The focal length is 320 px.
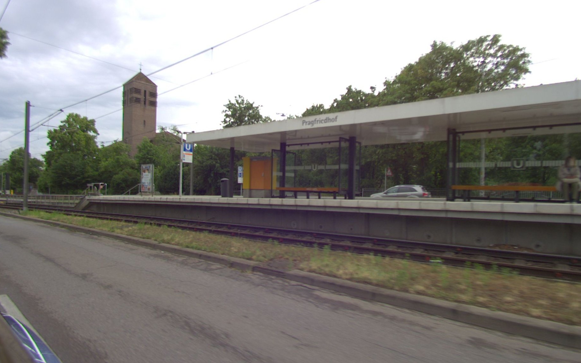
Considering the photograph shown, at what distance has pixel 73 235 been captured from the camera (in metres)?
10.9

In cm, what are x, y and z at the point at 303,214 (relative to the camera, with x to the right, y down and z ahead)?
(47, 118, 1159)

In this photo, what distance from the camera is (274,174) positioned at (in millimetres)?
14376

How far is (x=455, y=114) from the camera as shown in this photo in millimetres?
8557

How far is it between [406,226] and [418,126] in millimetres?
3148

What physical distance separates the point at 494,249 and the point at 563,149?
43.5m

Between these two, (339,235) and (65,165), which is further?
(65,165)

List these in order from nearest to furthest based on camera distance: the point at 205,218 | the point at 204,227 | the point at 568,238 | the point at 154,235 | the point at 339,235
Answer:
the point at 568,238
the point at 154,235
the point at 339,235
the point at 204,227
the point at 205,218

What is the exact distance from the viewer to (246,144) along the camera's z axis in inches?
600

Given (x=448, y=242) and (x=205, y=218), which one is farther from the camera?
(x=205, y=218)

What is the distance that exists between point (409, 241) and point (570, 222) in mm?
3580

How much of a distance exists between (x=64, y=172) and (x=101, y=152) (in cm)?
780

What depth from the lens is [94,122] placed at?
3068 inches

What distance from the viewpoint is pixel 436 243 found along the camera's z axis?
8.85 meters

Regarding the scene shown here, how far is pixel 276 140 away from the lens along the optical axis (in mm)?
13954

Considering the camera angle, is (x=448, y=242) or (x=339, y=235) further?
(x=339, y=235)

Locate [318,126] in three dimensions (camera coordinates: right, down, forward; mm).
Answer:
(955, -1817, 10798)

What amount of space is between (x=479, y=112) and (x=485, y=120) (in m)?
1.27

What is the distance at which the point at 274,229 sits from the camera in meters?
12.3

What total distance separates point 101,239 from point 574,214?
39.9 feet

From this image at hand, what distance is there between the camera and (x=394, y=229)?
375 inches

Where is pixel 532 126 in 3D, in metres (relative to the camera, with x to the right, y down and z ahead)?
(6.97, -1.56, 9.33)

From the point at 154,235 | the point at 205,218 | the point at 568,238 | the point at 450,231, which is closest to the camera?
the point at 568,238
